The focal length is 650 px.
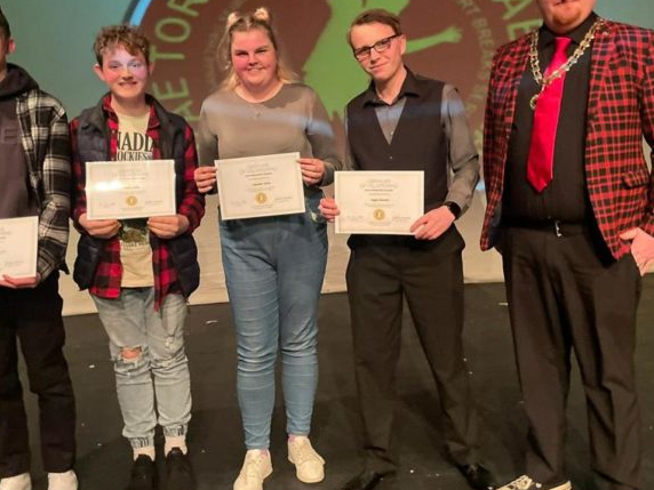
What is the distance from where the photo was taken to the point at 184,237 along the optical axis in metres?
2.03

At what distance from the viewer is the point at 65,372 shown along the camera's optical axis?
2.04 m

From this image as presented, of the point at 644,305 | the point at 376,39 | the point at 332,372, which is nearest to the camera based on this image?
the point at 376,39

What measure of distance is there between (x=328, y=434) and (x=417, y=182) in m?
1.12

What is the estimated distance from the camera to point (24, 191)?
1850mm

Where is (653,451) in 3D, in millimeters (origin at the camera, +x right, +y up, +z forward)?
(1102, -698, 2238)

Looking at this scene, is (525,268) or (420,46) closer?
(525,268)

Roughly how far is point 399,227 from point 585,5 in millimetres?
742

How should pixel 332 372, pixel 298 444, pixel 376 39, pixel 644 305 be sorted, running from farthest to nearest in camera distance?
pixel 644 305
pixel 332 372
pixel 298 444
pixel 376 39

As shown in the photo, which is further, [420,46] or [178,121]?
[420,46]

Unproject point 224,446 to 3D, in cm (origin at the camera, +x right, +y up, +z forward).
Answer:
(-38, -74, 242)

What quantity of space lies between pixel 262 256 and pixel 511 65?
90 cm

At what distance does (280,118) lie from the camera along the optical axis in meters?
1.92

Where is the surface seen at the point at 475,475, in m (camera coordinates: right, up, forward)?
(0.46, -0.72, 2.05)

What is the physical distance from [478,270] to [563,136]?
8.72 feet

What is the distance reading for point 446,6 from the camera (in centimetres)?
390

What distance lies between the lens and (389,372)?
2.05 meters

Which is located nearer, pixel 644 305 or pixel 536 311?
pixel 536 311

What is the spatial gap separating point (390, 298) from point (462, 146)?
50 cm

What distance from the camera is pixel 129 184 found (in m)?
1.88

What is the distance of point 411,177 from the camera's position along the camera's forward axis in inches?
71.9

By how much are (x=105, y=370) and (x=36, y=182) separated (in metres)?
1.57

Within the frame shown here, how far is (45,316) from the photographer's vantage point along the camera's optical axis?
1.94 m
